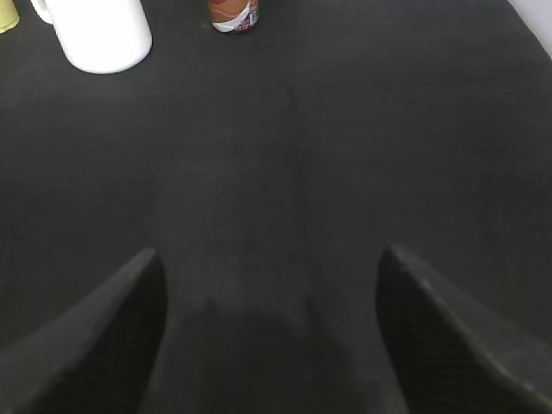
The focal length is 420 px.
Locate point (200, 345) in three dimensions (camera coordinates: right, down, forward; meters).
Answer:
(-0.033, 0.067, 0.184)

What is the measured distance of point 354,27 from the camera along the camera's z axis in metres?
0.322

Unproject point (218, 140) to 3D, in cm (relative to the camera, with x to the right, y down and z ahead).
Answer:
(-3.6, -3.1, 25.5)

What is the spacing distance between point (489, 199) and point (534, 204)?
23 mm

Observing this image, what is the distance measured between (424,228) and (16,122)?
0.820 ft

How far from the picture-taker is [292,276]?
203 millimetres

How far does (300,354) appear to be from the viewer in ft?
0.598

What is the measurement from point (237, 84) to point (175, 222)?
0.371ft

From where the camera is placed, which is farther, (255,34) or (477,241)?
(255,34)

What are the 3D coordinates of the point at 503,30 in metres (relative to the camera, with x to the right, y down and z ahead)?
(0.166, -0.118, 0.314)

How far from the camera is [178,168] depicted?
241 millimetres

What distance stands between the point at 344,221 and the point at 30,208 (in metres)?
0.166

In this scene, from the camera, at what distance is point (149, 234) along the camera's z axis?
0.708 ft

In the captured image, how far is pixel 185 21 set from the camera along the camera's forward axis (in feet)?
1.084

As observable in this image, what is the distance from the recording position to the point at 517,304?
0.635 feet

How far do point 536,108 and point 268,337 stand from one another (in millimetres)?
218

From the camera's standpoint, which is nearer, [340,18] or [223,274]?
[223,274]

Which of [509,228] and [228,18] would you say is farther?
[228,18]

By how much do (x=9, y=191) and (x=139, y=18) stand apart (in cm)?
13.5

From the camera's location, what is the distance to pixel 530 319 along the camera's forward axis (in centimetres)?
18.9

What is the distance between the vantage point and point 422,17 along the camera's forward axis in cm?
32.7
